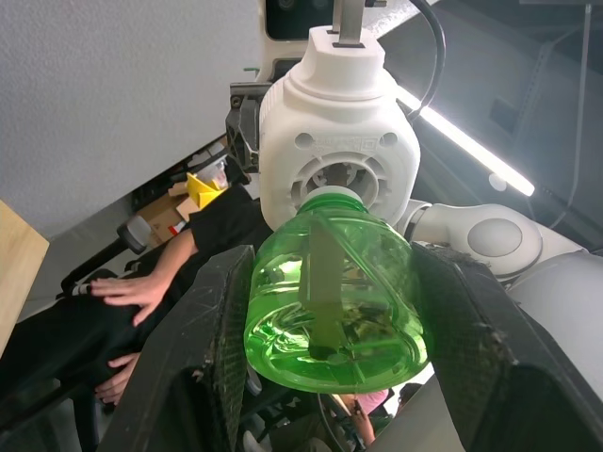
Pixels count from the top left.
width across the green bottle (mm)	41
